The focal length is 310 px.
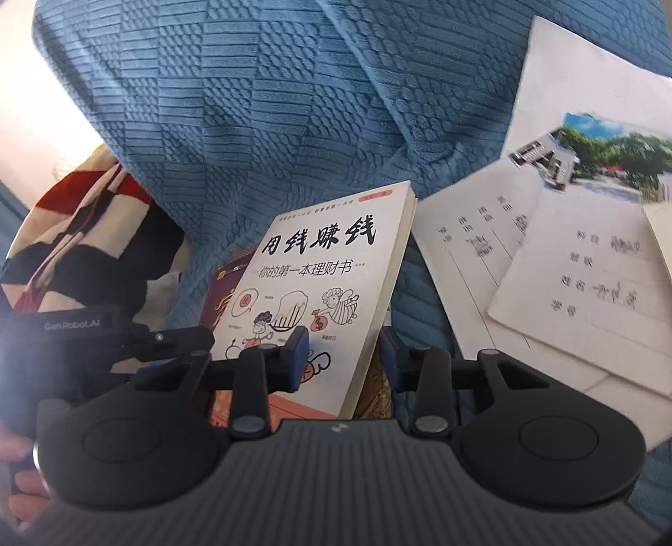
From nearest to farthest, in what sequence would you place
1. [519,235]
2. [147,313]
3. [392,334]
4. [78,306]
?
[392,334], [519,235], [78,306], [147,313]

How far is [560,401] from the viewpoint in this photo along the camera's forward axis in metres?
0.053

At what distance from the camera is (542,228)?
154 millimetres

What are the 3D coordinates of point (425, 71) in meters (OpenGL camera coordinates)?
(0.065, 0.144, -0.203)

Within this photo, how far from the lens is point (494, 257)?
0.539 feet

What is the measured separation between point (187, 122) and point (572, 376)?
396 mm

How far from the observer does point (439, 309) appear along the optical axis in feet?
0.552

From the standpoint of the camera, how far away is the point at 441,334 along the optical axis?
159 mm

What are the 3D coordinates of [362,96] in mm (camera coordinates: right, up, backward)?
(19, 142, -246)

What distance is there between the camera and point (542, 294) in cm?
13.6

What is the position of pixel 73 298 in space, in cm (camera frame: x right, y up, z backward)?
(-32.4, -4.8, -27.2)

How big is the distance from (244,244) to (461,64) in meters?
0.280

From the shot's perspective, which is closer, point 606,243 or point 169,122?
point 606,243

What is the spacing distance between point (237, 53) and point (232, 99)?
5.2 cm

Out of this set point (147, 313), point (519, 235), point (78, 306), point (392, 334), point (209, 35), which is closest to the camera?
point (392, 334)

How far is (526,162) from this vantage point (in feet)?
0.598

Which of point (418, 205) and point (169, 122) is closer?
point (418, 205)

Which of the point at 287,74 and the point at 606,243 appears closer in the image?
the point at 606,243

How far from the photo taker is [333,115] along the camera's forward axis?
10.86 inches

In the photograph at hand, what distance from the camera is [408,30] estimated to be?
18.1 cm

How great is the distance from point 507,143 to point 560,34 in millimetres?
135

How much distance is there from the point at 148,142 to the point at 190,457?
38.5 cm

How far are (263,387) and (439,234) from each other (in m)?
0.159
